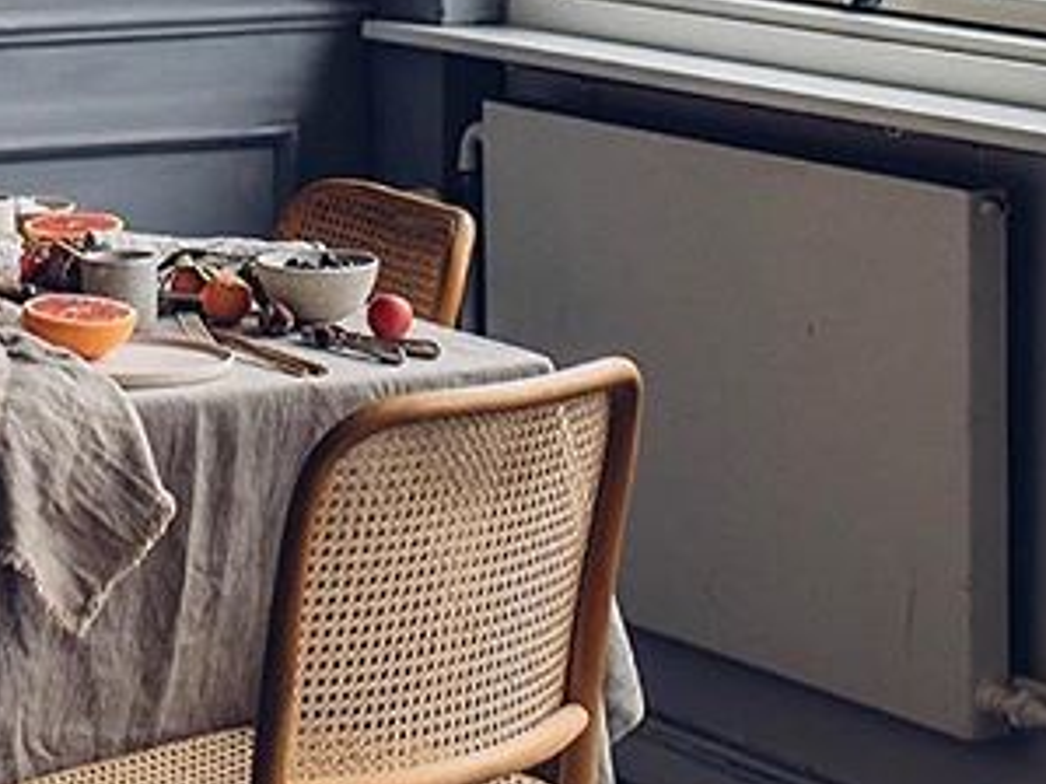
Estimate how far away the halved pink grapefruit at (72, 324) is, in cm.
349.8
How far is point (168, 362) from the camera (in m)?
3.500
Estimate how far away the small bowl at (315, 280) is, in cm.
367.8
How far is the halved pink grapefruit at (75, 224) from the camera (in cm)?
396.5
